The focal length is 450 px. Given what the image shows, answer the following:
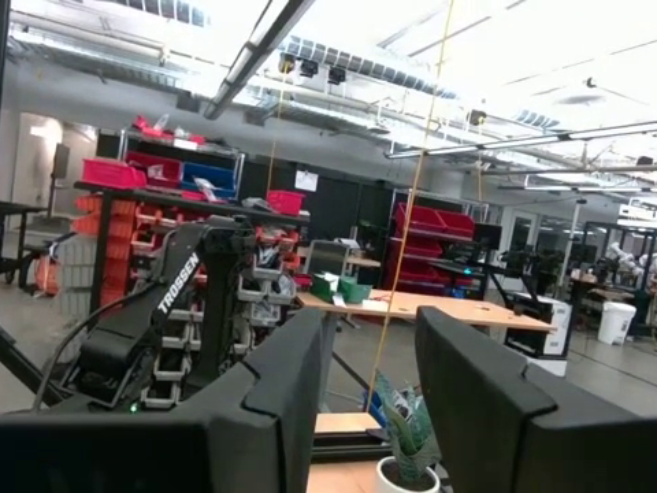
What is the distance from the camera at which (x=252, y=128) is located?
5310 mm

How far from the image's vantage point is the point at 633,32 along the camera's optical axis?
348.8 centimetres

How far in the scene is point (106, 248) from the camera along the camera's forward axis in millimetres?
2435

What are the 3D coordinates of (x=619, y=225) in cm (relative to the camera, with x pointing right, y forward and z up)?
(354.8, 540.5, 25.7)

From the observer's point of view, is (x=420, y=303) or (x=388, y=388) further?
(x=420, y=303)

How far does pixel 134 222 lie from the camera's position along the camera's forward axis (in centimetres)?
231.8

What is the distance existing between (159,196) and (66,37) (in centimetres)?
334.6

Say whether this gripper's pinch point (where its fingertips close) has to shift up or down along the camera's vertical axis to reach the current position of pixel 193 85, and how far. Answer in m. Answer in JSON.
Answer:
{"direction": "up", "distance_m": 1.715}

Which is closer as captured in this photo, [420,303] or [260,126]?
[420,303]

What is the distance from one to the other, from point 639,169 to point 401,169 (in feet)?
9.038

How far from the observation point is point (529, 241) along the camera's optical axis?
5.416 m

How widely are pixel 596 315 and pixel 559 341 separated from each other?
6.593 ft

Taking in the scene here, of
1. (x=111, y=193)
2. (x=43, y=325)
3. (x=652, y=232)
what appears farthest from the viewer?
(x=652, y=232)

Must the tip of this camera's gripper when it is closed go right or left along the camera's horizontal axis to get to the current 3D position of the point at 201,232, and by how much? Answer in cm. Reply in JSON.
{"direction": "left", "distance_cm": 18.2}

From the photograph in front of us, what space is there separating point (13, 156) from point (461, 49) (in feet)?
15.645

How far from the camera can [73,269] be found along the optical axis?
2488 mm

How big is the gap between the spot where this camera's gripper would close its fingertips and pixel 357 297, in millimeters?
2510

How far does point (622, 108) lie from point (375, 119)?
2.589 metres

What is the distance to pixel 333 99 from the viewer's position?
513.8 centimetres

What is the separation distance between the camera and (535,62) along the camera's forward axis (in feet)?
13.579

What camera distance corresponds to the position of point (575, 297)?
4500 mm

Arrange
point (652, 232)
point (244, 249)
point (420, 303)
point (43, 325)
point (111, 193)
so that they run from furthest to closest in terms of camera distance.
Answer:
point (652, 232), point (43, 325), point (420, 303), point (111, 193), point (244, 249)

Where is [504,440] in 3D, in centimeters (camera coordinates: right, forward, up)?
(2.5, 6.2, -2.7)

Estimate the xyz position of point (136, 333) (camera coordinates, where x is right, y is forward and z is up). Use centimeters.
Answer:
(-21.7, 49.5, -9.8)

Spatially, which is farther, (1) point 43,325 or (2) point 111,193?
(1) point 43,325

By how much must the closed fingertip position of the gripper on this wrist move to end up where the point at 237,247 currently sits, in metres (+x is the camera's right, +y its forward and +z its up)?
(-0.146, 0.553, 0.018)

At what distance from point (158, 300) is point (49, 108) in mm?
5412
